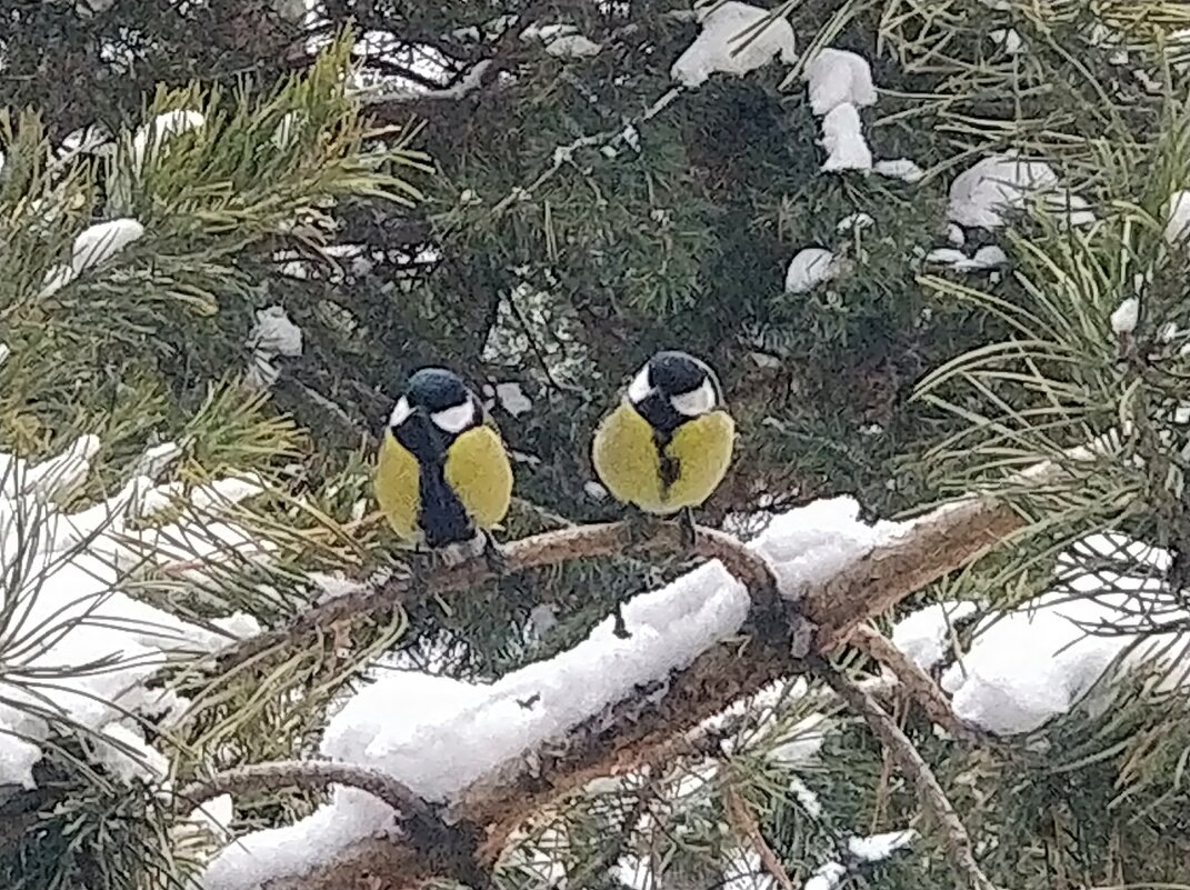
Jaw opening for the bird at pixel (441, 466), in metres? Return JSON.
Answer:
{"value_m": 0.07}
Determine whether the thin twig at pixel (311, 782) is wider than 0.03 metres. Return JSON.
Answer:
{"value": false}
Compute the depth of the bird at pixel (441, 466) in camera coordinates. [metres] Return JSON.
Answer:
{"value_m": 1.34}
